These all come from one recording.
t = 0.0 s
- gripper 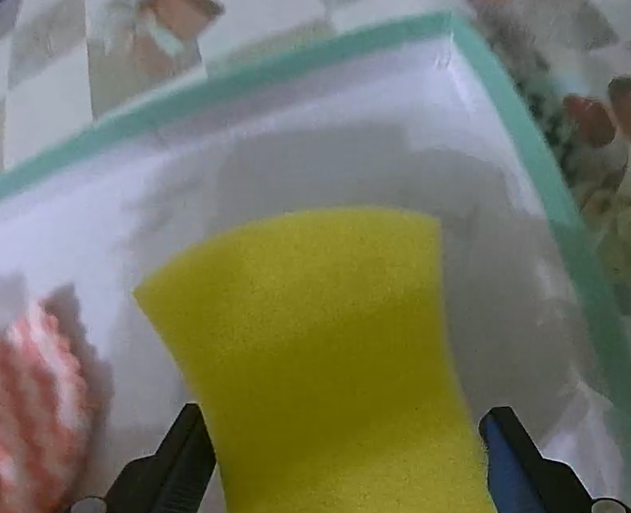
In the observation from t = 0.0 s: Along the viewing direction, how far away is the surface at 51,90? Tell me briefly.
Estimated at 23.9 centimeters.
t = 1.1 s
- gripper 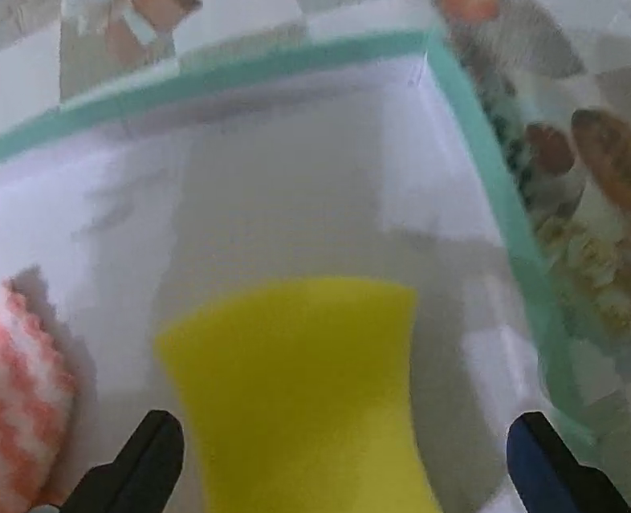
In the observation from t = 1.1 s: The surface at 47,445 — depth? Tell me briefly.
Its depth is about 14.3 centimeters.
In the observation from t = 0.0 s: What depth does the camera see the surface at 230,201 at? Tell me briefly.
It's roughly 18.5 centimeters from the lens.
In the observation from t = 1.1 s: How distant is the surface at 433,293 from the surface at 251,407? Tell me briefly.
~7.5 centimeters
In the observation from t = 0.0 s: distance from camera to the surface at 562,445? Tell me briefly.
Approximately 13.2 centimeters.
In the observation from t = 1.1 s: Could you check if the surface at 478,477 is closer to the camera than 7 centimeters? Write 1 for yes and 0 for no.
0
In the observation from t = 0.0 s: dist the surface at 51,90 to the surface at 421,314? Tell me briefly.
That's roughly 24.2 centimeters.
